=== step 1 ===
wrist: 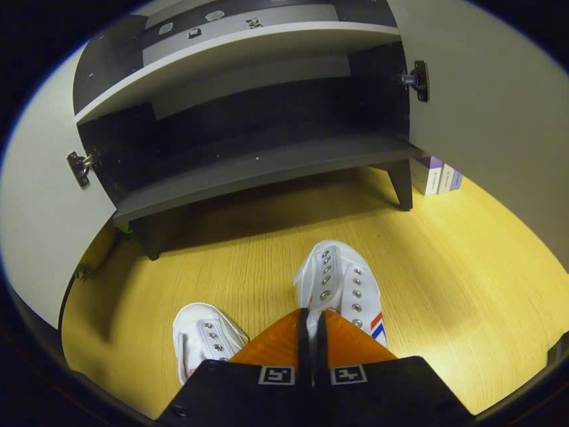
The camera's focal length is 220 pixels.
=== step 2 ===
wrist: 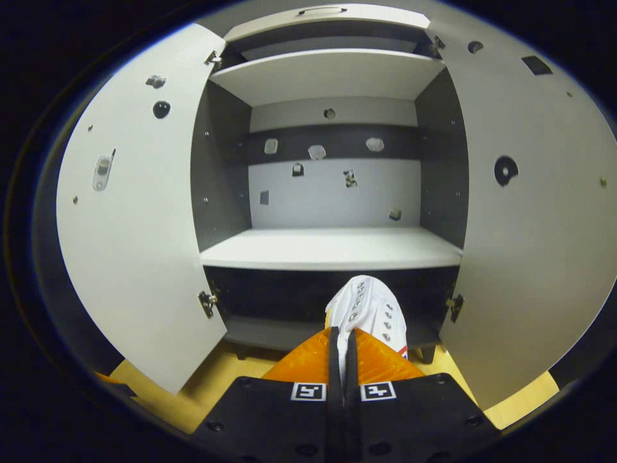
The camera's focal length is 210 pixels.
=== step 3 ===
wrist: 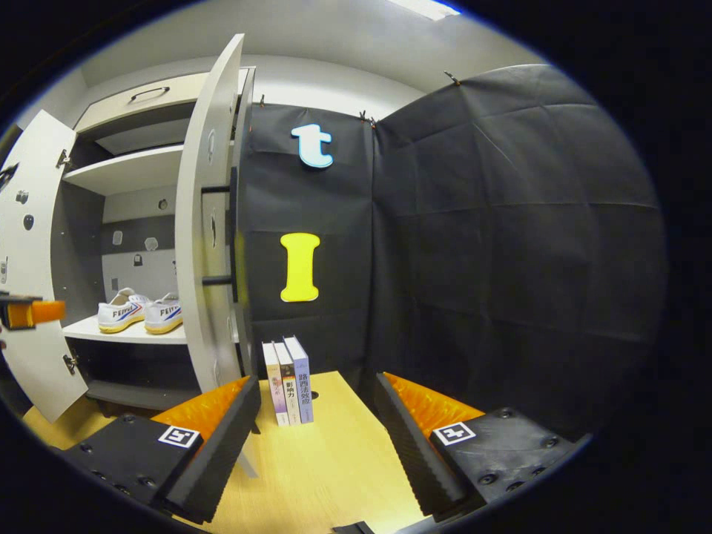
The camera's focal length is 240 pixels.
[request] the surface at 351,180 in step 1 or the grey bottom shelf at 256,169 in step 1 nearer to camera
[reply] The grey bottom shelf at 256,169 in step 1.
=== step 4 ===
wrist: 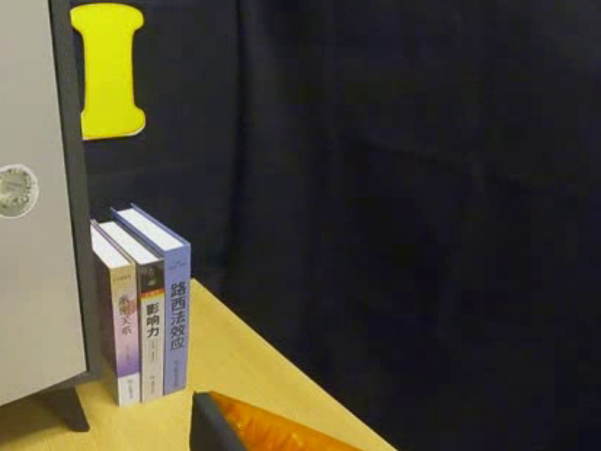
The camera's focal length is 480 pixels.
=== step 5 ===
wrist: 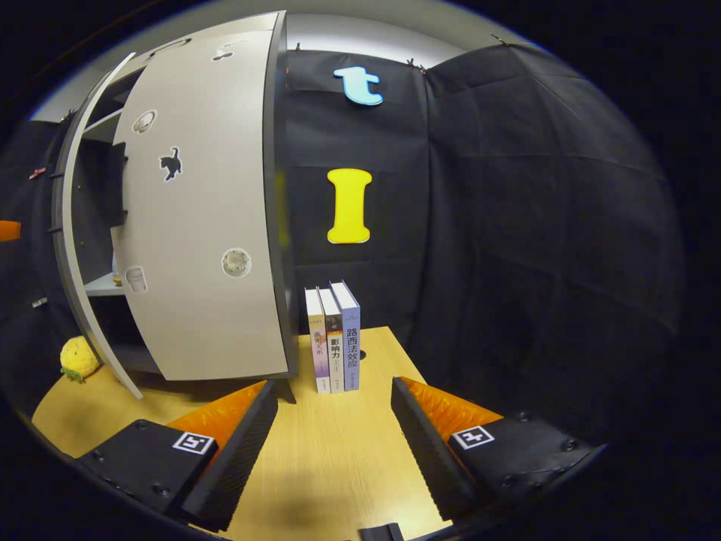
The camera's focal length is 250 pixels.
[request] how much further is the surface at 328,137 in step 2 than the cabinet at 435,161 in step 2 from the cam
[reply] 13.0cm.
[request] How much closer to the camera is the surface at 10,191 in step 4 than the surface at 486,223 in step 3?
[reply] 35.9cm.
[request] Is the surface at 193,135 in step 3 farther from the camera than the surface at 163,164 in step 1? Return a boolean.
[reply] False
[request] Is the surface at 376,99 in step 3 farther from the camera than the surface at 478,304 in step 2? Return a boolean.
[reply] True
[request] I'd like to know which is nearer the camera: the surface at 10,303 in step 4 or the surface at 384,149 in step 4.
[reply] The surface at 10,303 in step 4.
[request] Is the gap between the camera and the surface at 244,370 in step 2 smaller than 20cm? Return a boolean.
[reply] False
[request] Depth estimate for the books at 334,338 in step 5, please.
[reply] 46.8cm.
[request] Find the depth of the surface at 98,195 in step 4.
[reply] 85.0cm.
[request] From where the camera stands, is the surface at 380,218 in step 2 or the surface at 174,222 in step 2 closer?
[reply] The surface at 174,222 in step 2.
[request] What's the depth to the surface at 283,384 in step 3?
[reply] 48.6cm.
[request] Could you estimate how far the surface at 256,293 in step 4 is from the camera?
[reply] 123.6cm.
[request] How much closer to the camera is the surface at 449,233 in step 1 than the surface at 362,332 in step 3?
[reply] 88.2cm.
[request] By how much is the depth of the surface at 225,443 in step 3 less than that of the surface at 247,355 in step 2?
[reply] 39.0cm.
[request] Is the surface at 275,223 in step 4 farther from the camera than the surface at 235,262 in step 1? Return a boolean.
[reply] True
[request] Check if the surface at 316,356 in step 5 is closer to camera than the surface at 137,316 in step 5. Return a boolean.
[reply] False
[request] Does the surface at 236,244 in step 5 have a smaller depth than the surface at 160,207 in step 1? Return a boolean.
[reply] False
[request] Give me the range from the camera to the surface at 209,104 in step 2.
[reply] 32.7cm.
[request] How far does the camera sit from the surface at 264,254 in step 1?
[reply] 31.4cm.
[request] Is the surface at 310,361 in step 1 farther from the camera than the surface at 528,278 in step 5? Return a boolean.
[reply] False
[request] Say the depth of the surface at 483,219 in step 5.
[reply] 74.3cm.
